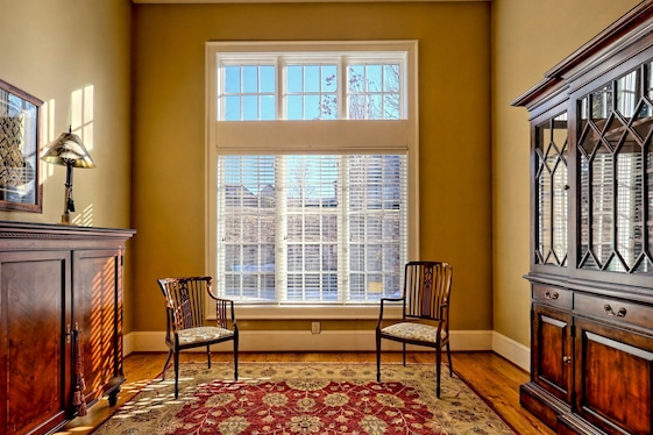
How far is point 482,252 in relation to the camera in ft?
14.0

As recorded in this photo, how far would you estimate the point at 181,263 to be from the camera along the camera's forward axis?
13.6ft

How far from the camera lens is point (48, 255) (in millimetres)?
2042

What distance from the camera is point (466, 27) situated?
436cm

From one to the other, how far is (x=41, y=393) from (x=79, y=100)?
2.41m

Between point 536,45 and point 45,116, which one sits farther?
point 536,45

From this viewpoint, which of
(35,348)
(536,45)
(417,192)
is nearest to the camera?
(35,348)

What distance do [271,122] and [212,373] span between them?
2590 mm

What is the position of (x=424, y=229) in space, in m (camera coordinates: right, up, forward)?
(1.04, -0.13, 4.25)

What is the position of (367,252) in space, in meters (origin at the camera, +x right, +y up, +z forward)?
(0.43, -0.39, 4.25)

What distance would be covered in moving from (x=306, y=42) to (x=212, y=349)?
3.42 metres

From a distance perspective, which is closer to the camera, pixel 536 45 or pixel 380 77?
pixel 536 45

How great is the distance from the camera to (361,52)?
14.3 feet

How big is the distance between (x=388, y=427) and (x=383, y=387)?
663 millimetres

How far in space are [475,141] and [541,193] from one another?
65.6 inches

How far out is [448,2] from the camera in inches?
171

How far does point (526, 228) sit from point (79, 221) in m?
3.90

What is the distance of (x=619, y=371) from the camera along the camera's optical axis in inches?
77.2

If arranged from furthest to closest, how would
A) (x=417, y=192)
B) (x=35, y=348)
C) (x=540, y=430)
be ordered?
(x=417, y=192) → (x=540, y=430) → (x=35, y=348)

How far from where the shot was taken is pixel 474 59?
14.3ft

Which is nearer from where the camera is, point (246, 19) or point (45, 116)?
point (45, 116)

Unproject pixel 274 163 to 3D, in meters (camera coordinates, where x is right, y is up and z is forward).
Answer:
(-0.57, 0.58, 4.25)

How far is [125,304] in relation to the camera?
3955 mm
